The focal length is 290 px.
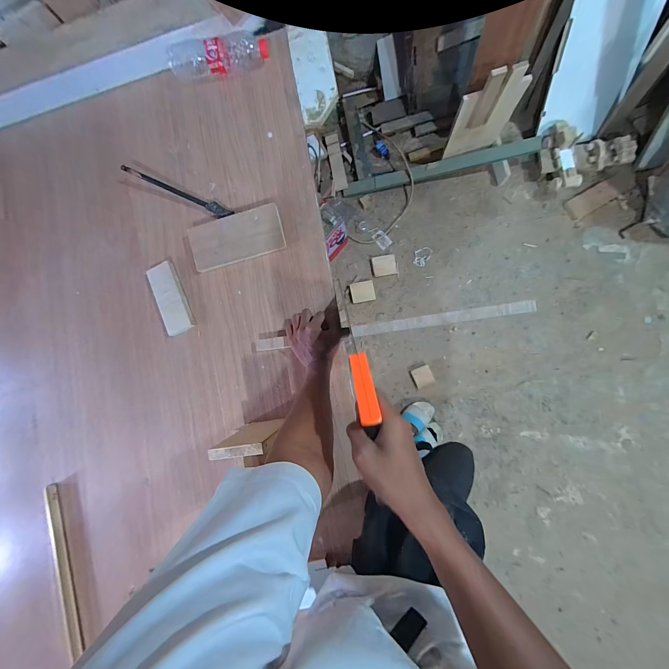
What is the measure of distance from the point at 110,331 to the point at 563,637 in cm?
192.0

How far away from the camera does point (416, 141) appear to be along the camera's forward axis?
1.30m

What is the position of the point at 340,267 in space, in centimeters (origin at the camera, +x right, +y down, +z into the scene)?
(2.7, -30.9, 134.0)

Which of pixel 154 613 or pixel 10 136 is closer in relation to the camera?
pixel 154 613

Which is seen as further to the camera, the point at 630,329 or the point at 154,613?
the point at 630,329

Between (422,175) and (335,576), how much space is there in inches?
55.72

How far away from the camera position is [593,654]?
112.4 cm

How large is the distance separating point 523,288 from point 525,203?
0.37 m

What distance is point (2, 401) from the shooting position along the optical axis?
27.90 inches

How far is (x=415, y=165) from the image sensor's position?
1297 mm

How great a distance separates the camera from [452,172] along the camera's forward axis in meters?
1.28

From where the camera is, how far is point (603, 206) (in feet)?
3.90

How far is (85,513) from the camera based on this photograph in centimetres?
66.3

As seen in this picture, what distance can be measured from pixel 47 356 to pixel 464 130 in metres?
1.47

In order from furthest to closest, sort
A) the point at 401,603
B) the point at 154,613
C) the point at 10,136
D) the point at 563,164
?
the point at 563,164, the point at 10,136, the point at 401,603, the point at 154,613

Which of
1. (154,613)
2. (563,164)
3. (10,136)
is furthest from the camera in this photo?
(563,164)

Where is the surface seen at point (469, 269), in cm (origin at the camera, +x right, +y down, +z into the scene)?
(60.1, -29.1, 128.9)

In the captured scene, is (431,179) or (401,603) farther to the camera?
(431,179)

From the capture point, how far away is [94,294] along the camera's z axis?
69.5 cm

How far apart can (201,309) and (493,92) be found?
111.4cm

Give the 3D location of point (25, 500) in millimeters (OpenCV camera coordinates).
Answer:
(-717, 385, 671)

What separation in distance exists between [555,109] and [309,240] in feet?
4.05

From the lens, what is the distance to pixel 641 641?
3.626ft
